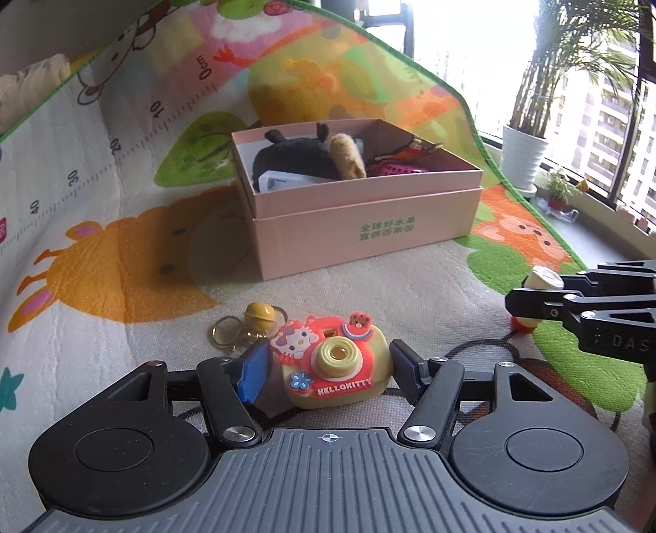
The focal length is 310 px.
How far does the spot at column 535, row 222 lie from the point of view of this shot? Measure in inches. 12.2 inches.
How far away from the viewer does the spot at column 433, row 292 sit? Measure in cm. The depth is 21.8 centimeters.
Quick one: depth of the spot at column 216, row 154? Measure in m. Maybe 0.409 meters.
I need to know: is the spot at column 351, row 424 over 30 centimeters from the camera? No
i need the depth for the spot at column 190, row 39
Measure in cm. The spot at column 190, row 39 sits about 36.3 centimeters away.
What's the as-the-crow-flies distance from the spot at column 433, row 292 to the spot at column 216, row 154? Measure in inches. Straight line: 14.2 inches.
